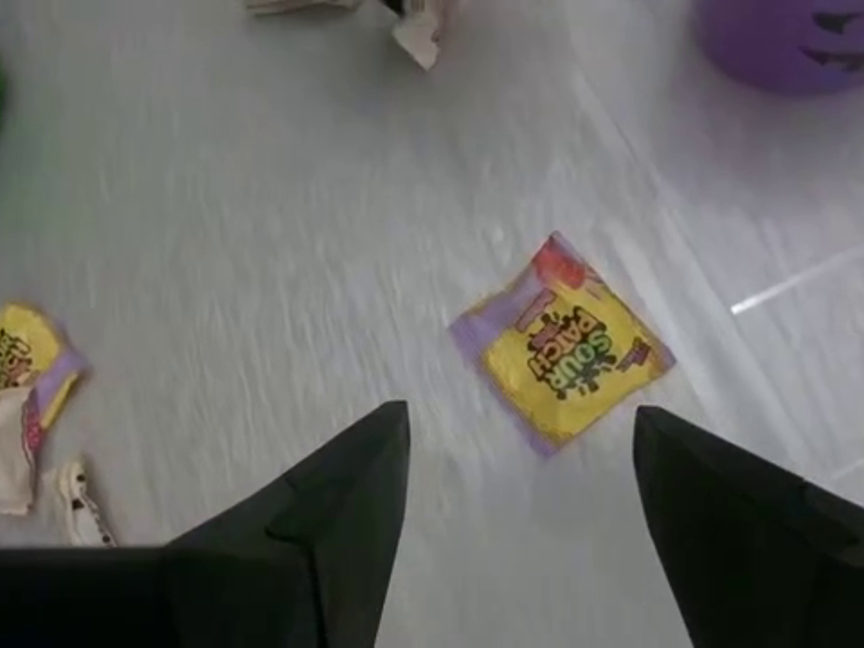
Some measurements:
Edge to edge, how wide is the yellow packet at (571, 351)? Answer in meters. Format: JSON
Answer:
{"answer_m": 0.073}
